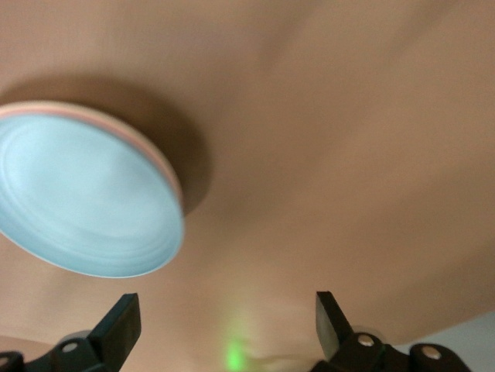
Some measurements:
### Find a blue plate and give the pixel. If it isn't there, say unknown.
<86, 201>

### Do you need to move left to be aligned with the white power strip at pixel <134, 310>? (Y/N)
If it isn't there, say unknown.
unknown

